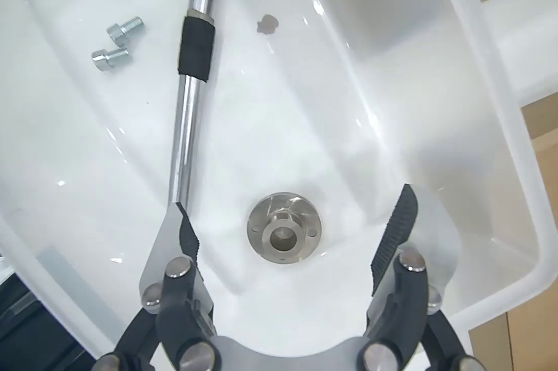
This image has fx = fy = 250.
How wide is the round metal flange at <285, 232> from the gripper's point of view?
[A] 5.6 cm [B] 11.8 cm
A
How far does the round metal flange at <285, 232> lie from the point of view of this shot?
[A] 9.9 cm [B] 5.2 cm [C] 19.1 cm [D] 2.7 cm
C
